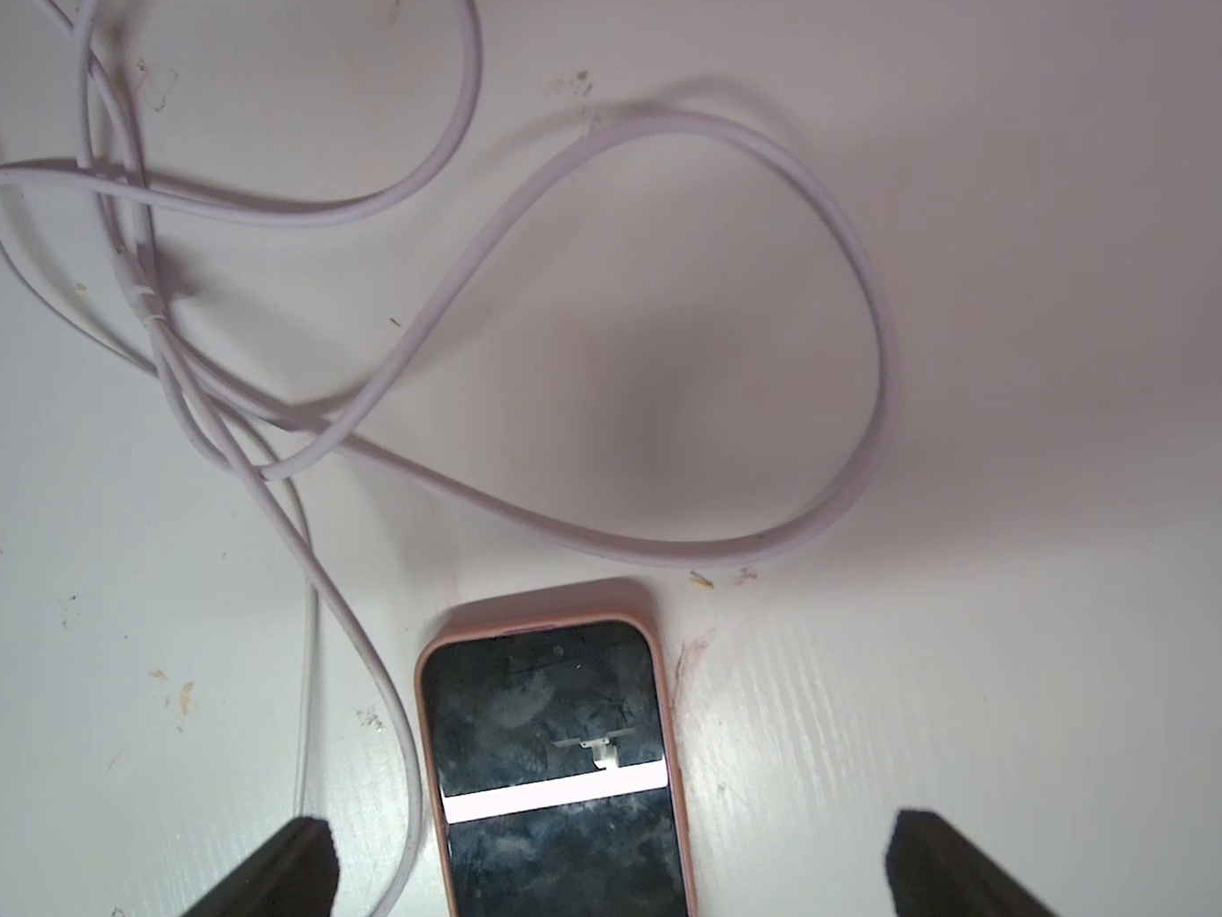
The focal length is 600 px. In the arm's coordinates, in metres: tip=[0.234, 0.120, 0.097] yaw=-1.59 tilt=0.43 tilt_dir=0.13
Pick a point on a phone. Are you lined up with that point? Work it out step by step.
Phone: pixel (546, 733)
Going straight down, the gripper lands at: (627, 685)
Gap right in the image ≈ -0.025 m
Gap up in the image ≈ -0.014 m
Image right, in the arm's axes = (cos(yaw), sin(yaw)) = (cos(-1.59), sin(-1.59)) = (-0.019, -1.000)
Image up, in the arm's axes = (-sin(yaw), cos(yaw)) = (1.000, -0.019)
Move = gap right * image right + gap up * image up = -0.025 * (-0.019, -1.000) + (-0.014) * (1.000, -0.019) = (-0.014, 0.025) m
Target = tip + move = (0.234, 0.120) + (-0.014, 0.025) = (0.220, 0.145) m
Distance to move = sqrt((-0.014)^2 + 0.025^2) = 0.029 m
Lined up (within 0.02 m)? 0.029 >= 0.02, so no
